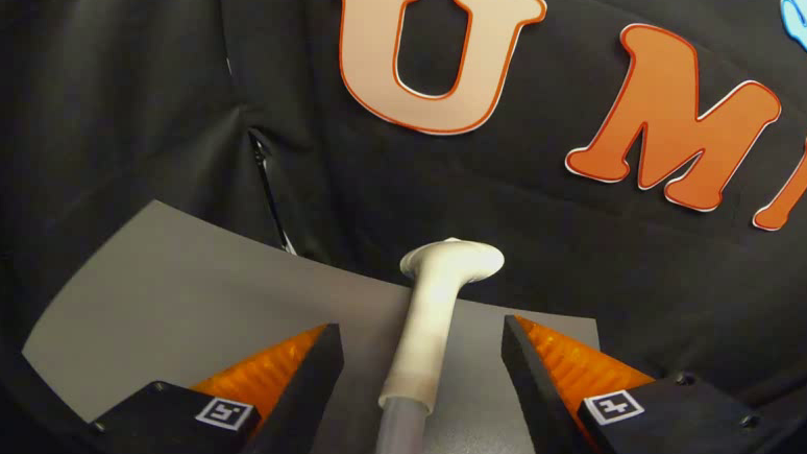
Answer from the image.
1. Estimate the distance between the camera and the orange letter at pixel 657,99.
48.3 centimeters
